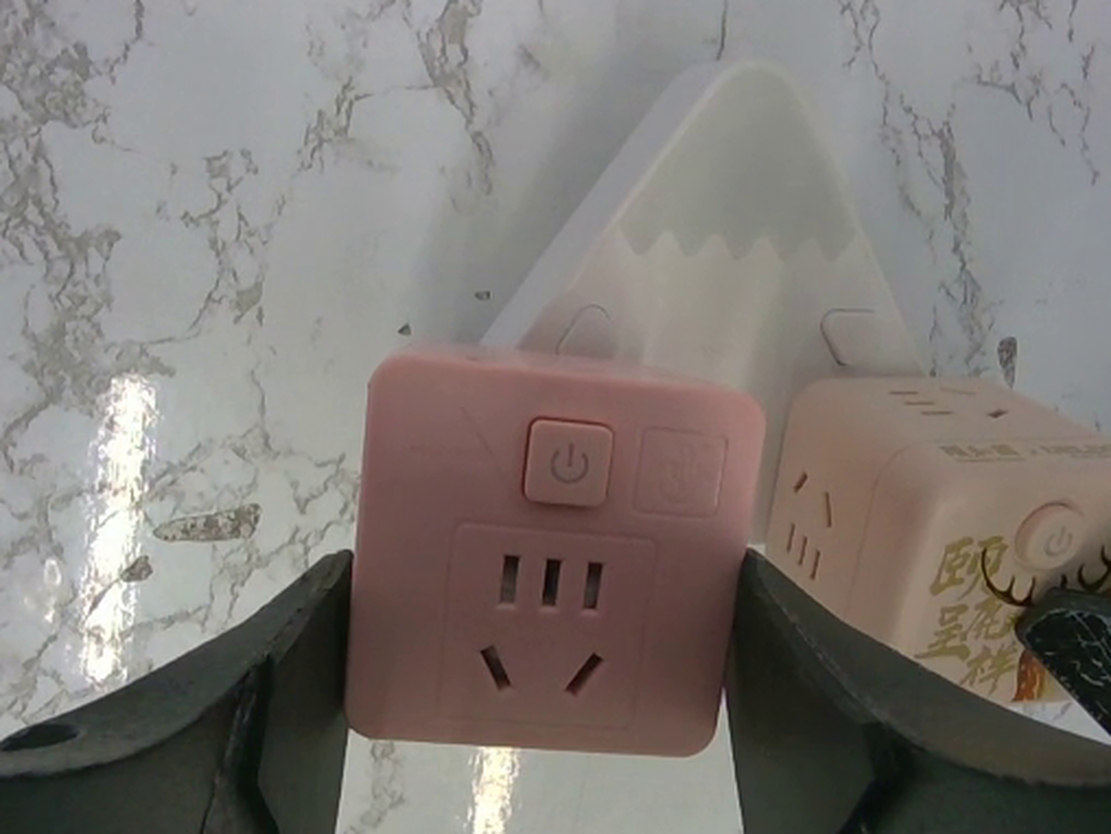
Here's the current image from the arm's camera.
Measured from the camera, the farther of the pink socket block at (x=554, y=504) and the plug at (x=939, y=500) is the plug.
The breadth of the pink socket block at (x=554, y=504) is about 5.7 cm.
